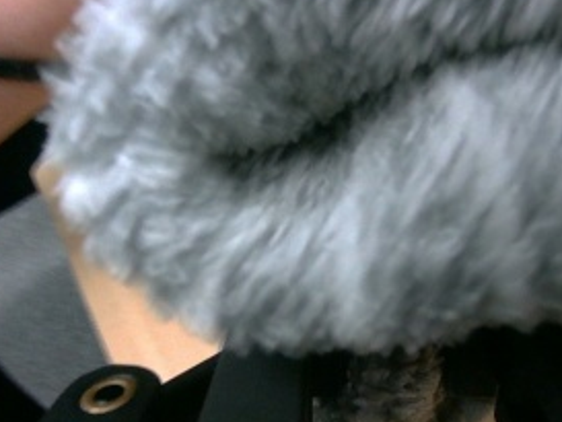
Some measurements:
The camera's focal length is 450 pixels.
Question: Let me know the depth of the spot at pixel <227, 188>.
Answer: 6.3 centimetres.

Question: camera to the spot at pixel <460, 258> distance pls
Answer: 5.1 centimetres.

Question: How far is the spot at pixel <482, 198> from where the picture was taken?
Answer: 5.0 centimetres.

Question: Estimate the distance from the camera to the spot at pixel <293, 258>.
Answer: 5.7 centimetres.

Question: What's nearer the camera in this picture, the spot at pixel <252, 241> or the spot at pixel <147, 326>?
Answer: The spot at pixel <252, 241>.

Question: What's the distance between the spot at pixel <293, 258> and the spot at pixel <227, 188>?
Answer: 1.4 centimetres.

